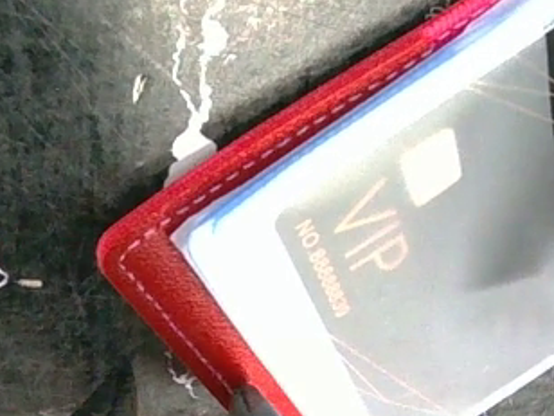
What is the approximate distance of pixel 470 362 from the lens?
166mm

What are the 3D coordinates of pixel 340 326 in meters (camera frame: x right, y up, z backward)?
(0.011, -0.022, -0.144)

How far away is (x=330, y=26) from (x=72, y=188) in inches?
1.70

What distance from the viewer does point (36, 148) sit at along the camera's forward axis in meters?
0.107

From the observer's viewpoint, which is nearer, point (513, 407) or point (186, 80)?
point (186, 80)

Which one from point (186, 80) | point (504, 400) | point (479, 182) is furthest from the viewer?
point (504, 400)

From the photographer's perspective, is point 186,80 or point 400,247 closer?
point 186,80

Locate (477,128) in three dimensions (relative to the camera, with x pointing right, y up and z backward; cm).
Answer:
(3.1, 1.2, -13.0)

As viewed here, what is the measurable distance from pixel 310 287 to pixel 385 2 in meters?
0.047

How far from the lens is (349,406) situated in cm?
15.8

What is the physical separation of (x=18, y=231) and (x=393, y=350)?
77 mm

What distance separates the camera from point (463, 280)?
0.489ft

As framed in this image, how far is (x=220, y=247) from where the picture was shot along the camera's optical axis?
0.123 meters

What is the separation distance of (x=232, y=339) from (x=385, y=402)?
4.4 cm

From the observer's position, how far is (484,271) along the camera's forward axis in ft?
0.492

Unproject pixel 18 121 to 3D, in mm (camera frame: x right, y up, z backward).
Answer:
(-35, 12, -104)

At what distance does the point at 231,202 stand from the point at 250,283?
0.017 metres

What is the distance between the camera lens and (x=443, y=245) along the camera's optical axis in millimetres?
142

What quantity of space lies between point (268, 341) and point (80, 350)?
0.034 meters

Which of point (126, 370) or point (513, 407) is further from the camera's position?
point (513, 407)

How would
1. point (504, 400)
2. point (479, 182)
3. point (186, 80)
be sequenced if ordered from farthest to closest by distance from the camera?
point (504, 400)
point (479, 182)
point (186, 80)

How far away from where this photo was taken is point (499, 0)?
120 millimetres

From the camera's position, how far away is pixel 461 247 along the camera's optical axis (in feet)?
0.473
